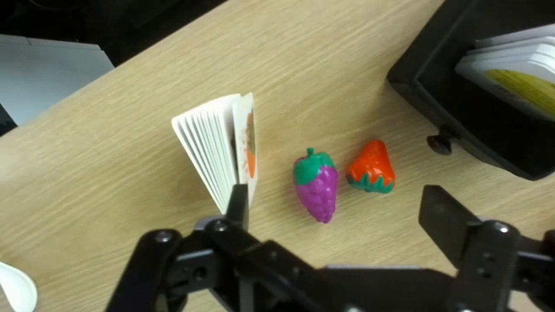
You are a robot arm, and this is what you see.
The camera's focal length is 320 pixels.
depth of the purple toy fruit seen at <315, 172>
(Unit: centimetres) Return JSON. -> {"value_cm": 29.0}
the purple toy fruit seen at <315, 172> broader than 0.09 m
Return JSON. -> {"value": false}
